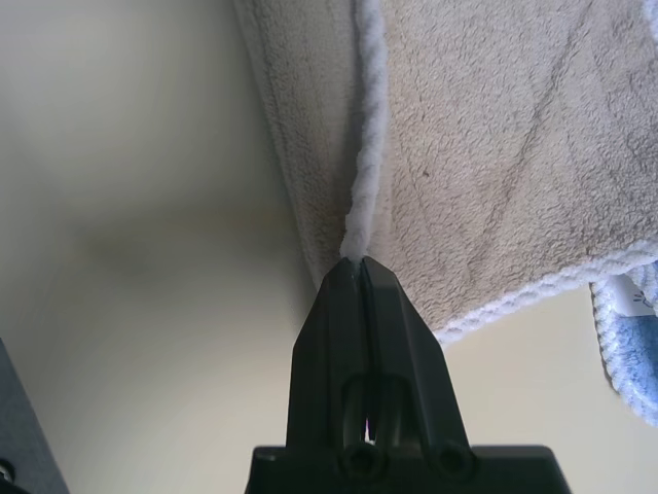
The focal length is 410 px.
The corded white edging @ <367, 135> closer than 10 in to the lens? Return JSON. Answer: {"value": true}
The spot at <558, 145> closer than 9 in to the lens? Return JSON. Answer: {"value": true}
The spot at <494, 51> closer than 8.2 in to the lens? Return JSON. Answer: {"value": true}
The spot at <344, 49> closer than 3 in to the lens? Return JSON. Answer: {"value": false}
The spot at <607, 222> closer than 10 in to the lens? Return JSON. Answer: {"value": true}
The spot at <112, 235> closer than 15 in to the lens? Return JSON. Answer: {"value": true}
